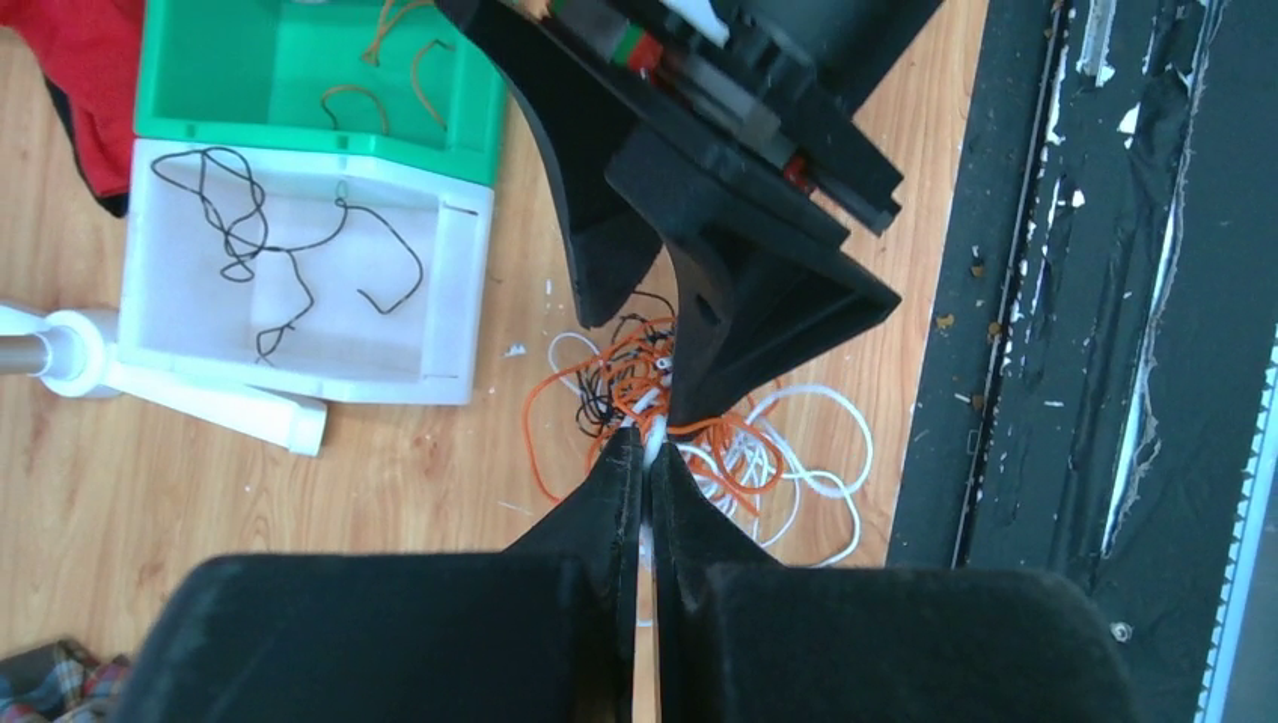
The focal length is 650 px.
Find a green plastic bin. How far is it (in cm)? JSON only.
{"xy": [246, 59], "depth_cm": 38.4}
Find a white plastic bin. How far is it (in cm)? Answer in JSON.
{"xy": [357, 354], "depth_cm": 40.1}
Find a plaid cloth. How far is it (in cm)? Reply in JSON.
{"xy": [59, 686], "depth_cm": 42.5}
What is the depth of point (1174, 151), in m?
0.32
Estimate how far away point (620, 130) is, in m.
0.18
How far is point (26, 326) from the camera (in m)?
0.42
